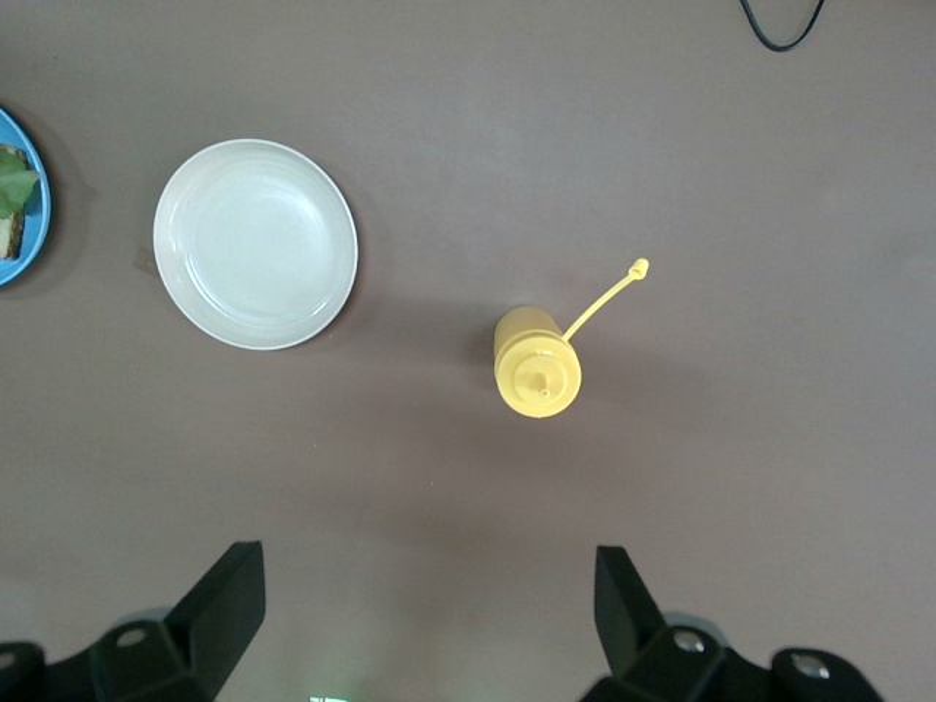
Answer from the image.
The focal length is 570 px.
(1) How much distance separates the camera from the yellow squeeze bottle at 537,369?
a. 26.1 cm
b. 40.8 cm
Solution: b.
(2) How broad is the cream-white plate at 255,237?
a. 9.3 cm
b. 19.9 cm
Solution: b.
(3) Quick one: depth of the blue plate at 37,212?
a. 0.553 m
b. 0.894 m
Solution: a.
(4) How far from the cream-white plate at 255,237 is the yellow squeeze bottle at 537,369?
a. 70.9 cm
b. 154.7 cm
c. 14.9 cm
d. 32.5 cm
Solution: d.
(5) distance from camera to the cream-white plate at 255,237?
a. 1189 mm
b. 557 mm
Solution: b.
